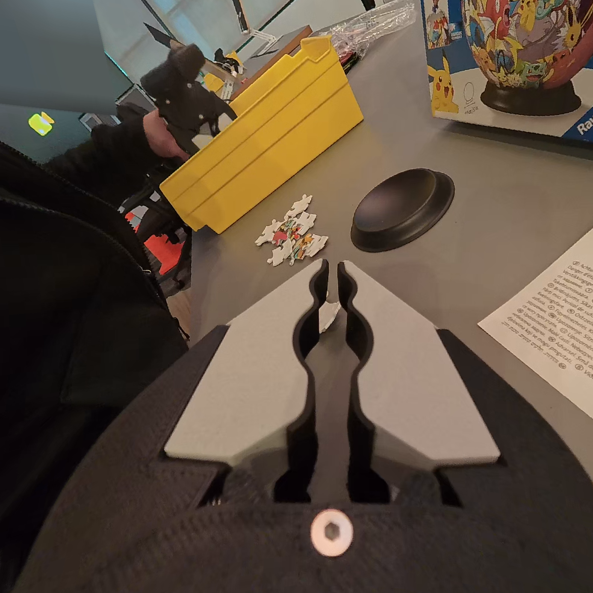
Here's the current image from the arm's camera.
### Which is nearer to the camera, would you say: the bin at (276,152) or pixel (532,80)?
pixel (532,80)

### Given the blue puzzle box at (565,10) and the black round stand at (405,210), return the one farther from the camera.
black round stand

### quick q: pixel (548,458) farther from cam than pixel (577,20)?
No

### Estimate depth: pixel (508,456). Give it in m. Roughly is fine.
0.06

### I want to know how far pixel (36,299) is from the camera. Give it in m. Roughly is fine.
0.23

